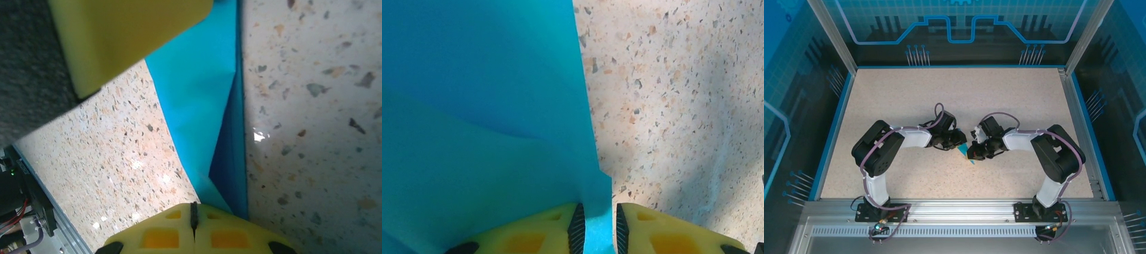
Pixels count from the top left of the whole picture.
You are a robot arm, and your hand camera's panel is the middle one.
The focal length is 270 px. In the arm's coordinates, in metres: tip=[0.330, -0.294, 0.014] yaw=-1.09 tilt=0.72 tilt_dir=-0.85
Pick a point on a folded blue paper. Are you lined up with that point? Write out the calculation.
Folded blue paper: at (478, 91)
Where the gripper would land if lowered vertically: (592, 211)
Offset right in the picture: about -0.033 m
Offset up in the picture: about 0.049 m
Picture right, in the arm's axes = (cos(yaw), sin(yaw)) = (cos(-1.09), sin(-1.09)) = (0.462, -0.887)
Picture up, in the arm's axes = (-sin(yaw), cos(yaw)) = (0.887, 0.462)
Move = offset right * picture right + offset up * picture up = -0.033 * (0.462, -0.887) + 0.049 * (0.887, 0.462) = (0.028, 0.052) m
Target = tip + move = (0.330, -0.294) + (0.028, 0.052) = (0.358, -0.242) m
Length of the move = sqrt(0.028^2 + 0.052^2) = 0.059 m
Lined up (within 0.02 m)? 0.059 >= 0.02, so no
